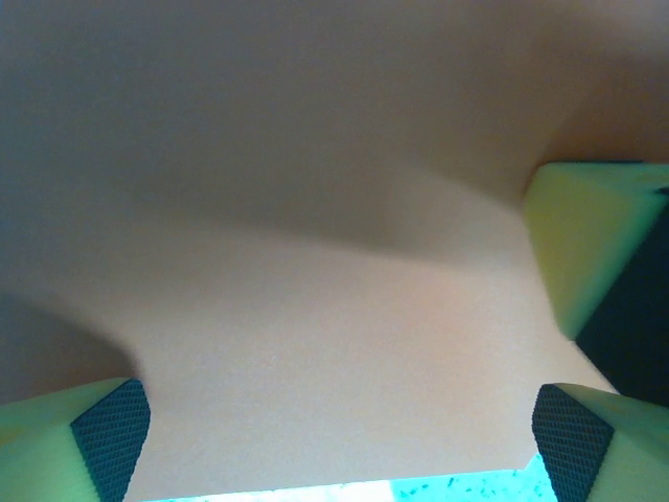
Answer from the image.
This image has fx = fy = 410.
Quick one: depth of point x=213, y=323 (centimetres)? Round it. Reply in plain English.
The estimated depth of point x=213, y=323 from the camera is 10 cm.
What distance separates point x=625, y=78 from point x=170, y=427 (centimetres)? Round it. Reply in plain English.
Straight-line distance, point x=625, y=78 to point x=170, y=427: 17 cm.
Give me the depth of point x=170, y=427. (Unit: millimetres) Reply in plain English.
Along the camera's viewing axis, point x=170, y=427 is 103 mm out.
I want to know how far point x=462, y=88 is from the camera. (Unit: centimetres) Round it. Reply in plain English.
The depth of point x=462, y=88 is 11 cm.
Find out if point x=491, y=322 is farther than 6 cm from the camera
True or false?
True.
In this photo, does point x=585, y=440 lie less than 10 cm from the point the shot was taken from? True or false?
True.
